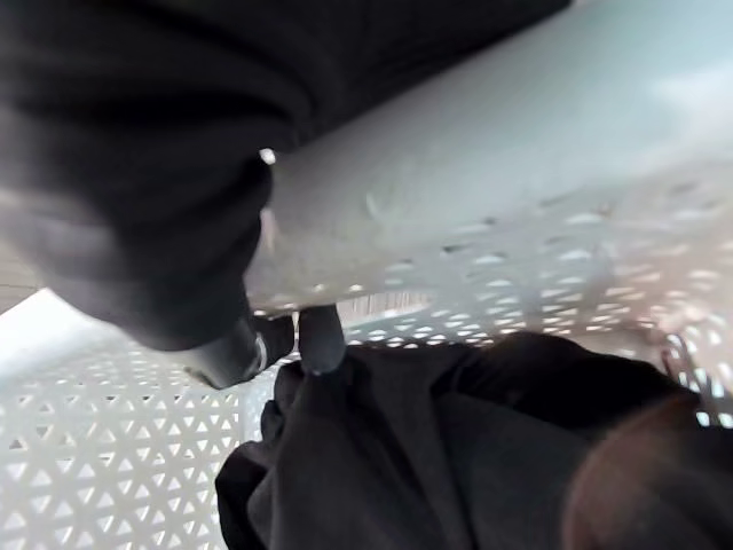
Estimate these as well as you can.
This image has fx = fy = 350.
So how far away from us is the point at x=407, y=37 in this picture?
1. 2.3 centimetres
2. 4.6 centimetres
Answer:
2.
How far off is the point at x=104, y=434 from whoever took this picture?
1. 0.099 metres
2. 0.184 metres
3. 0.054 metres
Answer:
2.
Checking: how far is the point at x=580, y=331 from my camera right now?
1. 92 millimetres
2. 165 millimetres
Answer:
2.
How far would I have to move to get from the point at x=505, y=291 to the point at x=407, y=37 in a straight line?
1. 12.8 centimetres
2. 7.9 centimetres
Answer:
2.
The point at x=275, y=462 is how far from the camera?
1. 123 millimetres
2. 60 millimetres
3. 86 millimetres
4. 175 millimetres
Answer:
1.
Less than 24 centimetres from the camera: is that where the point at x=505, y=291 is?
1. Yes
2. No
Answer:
1.
